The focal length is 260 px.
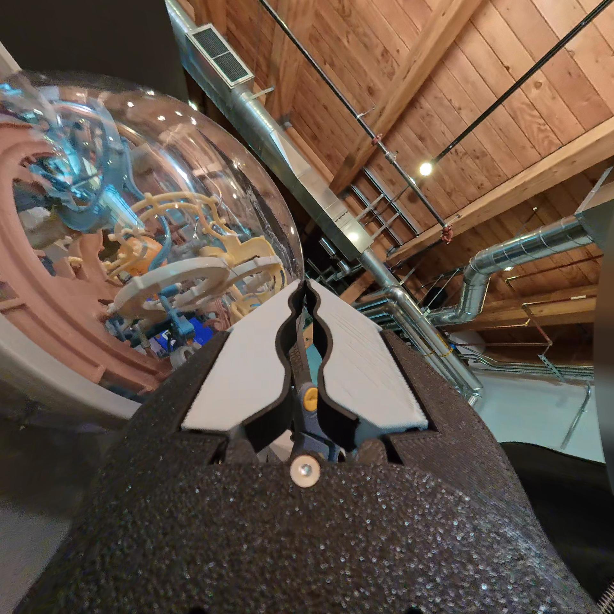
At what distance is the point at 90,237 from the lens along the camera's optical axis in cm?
12.0

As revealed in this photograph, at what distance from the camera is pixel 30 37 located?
0.30 meters

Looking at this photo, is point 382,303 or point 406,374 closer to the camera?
point 406,374

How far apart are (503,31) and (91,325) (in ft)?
9.19

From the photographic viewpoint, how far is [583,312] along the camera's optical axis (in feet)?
7.01

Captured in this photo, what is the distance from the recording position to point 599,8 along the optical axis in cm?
138.5

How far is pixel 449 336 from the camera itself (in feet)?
11.59

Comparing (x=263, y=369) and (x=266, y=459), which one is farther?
(x=266, y=459)

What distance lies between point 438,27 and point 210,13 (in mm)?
2879

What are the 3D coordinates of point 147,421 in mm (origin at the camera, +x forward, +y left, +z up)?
(65, 40, -29)

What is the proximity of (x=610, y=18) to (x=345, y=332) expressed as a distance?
2.64m

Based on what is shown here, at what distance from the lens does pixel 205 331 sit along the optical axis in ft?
0.44

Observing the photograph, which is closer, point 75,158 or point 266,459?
point 75,158

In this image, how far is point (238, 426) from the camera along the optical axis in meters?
0.06

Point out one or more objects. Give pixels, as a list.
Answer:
- pivot [310,397]

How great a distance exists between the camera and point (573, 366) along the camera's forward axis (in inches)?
92.28

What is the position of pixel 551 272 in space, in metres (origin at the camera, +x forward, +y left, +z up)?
(2.487, -2.357, 0.335)

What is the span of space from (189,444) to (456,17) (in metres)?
2.59
